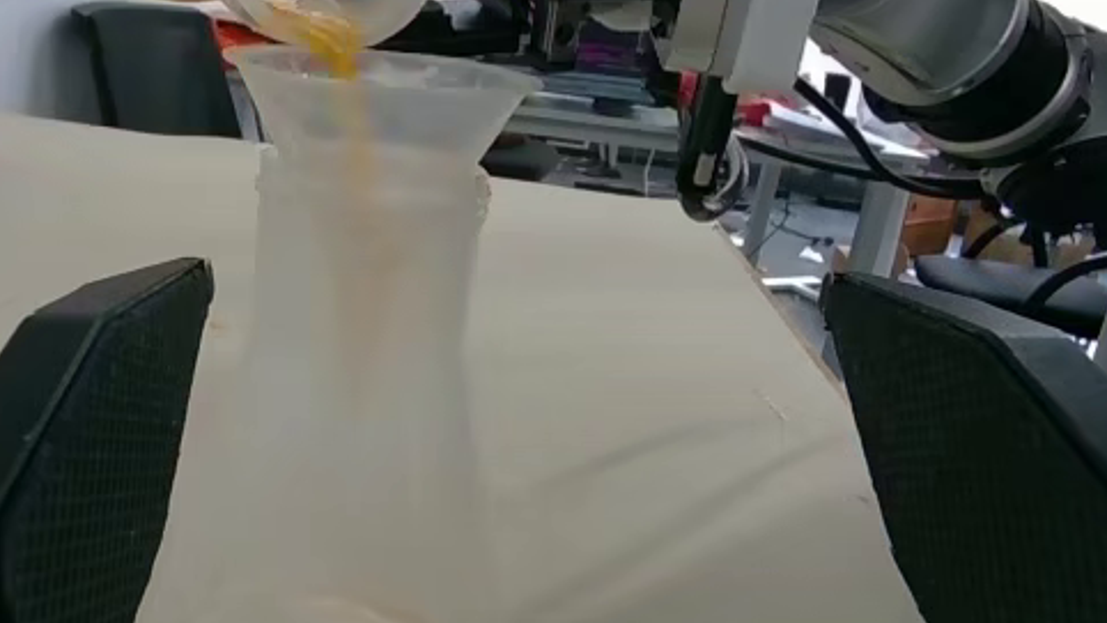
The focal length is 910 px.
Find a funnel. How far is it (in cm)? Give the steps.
Position in the image: (419, 93)
Edges: (256, 102), (510, 116)
Size in pixels = sqrt((510 - 256)^2 + (116 - 102)^2) = 254 px
Actual size: about 4.2 cm
Distance from the camera = focal length * actual size / size in pixels = 910 * 4.2 / 254 = 15.0 cm
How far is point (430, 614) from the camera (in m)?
0.225
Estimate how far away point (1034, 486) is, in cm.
6.6
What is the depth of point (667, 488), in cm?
30.6
